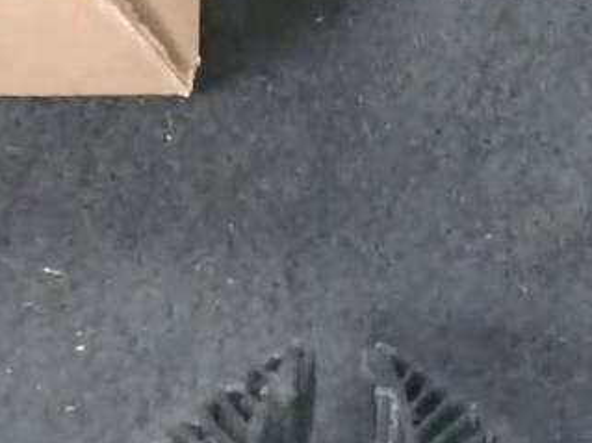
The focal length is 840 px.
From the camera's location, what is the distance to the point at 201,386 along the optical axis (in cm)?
14.5

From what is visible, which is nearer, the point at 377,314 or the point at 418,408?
the point at 418,408

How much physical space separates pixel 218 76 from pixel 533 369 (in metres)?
0.075

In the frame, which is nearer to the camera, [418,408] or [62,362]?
[418,408]

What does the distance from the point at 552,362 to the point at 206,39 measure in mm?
82

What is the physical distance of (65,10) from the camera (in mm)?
108

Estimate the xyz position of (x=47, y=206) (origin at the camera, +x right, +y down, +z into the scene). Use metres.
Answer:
(-0.042, -0.003, 0.151)

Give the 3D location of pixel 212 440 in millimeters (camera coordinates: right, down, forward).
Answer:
(-10, 27, 107)

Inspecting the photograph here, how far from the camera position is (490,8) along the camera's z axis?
0.147 m

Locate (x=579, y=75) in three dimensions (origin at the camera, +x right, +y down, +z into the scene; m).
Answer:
(0.050, -0.026, 0.144)

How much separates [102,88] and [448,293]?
0.068m

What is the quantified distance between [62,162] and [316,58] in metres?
0.048

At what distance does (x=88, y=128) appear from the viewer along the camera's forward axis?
15.2cm

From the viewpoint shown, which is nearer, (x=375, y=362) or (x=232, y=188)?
(x=375, y=362)

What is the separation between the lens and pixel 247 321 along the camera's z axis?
14.6 cm

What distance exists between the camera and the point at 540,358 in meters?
0.140

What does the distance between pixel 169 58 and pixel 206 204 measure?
2.8 cm

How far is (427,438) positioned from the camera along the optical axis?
0.109 m

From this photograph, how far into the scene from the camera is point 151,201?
150 mm

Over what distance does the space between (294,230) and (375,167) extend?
18 mm

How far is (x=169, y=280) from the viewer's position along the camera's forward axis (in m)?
0.148
